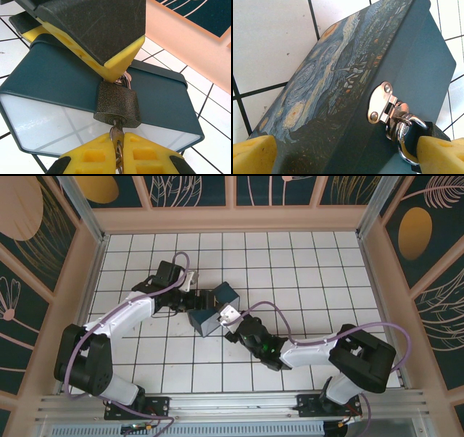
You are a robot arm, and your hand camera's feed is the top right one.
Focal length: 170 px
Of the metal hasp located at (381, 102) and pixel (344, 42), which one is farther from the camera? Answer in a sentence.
Ranking pixel (344, 42) and the metal hasp located at (381, 102) by depth, the farther comes out as pixel (344, 42).
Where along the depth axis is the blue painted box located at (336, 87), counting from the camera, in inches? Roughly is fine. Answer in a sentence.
The blue painted box located at (336, 87) sits 4 inches from the camera.
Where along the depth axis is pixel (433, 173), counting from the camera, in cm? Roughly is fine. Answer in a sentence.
Measured from the camera, pixel (433, 173) is 8 centimetres away.
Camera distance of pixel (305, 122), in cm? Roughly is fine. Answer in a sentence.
In camera coordinates, pixel (305, 122) has a depth of 10 centimetres.
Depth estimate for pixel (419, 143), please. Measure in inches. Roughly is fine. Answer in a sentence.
The distance between the lens and pixel (419, 143) is 4 inches.
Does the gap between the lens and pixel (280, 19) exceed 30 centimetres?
no
